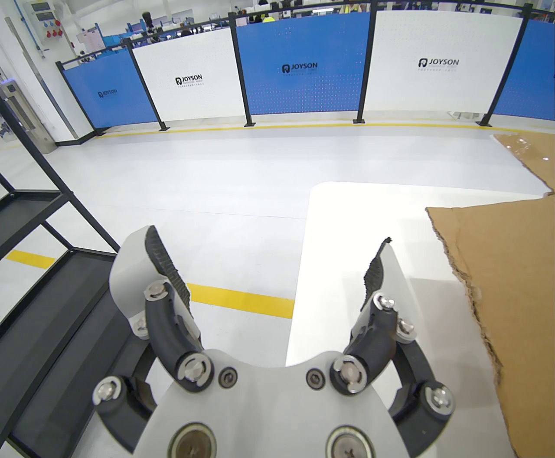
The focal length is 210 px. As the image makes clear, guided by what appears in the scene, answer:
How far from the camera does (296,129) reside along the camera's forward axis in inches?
98.66

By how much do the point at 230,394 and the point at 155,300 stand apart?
0.143 ft

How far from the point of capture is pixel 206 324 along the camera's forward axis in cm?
102.5

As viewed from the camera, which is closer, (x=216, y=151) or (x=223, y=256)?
(x=223, y=256)

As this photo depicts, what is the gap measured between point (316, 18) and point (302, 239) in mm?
2265

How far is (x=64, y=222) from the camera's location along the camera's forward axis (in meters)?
1.69

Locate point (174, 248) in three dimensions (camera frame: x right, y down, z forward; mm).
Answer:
(-628, 95, 1373)

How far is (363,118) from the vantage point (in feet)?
8.27

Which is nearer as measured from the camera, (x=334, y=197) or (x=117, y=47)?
(x=334, y=197)

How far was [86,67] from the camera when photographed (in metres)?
2.62

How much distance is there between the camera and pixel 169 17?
306.2 cm

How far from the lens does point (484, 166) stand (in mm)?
1654

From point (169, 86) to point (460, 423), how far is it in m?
3.59

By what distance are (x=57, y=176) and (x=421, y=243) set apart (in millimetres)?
991

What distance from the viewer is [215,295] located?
1129 millimetres

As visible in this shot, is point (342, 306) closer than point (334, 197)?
Yes

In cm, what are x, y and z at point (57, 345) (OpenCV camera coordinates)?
(-69.8, 36.6, 62.5)

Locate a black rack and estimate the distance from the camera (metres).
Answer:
(43, 303), 0.741 metres
